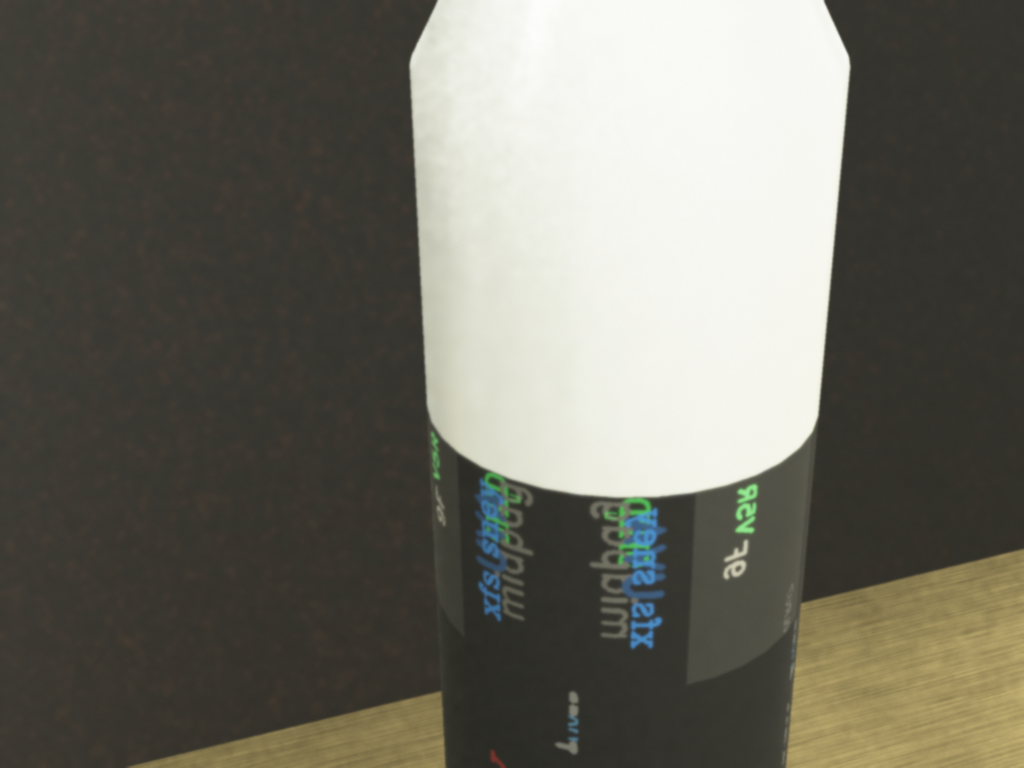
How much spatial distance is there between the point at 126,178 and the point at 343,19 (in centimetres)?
13.3

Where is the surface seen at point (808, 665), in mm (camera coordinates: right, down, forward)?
(99, 94, 484)

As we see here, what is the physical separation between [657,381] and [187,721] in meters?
0.660

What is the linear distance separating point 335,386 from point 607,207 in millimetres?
553

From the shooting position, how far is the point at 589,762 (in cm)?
32.2

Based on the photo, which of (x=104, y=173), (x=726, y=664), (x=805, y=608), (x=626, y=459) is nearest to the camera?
(x=626, y=459)

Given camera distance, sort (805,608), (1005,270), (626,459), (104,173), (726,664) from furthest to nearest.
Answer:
(1005,270) > (104,173) > (805,608) > (726,664) > (626,459)

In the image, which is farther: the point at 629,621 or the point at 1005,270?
the point at 1005,270

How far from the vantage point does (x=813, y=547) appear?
3.209ft

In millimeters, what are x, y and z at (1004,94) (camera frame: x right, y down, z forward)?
(297, -174, 869)

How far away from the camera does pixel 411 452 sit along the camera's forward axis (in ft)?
2.743

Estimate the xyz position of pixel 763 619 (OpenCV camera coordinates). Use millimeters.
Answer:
(55, 52, 317)

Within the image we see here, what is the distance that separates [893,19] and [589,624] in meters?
0.611

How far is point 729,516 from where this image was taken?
0.296 metres

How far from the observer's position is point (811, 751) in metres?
0.447

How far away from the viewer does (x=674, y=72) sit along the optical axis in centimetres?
25.3

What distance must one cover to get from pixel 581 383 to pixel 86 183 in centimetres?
49.1

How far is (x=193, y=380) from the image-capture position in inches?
30.31

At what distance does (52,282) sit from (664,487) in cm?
51.0

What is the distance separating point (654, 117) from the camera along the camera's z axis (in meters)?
0.253

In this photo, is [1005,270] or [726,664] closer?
[726,664]

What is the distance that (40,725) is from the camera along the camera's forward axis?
831 millimetres

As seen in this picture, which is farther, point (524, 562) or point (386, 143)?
point (386, 143)
